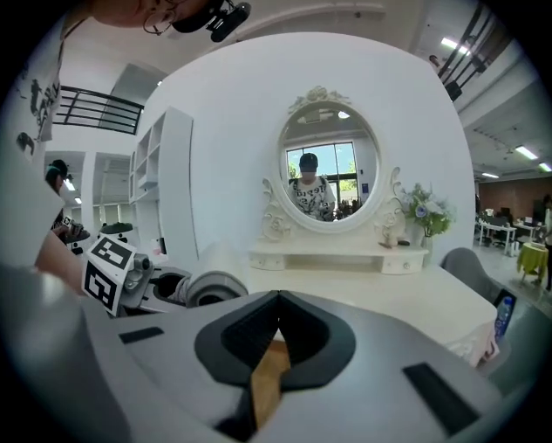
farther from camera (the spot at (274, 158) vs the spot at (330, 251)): the spot at (274, 158)
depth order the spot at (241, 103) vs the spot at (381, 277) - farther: the spot at (241, 103)
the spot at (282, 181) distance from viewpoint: 24.3 in
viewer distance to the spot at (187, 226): 35.3 in
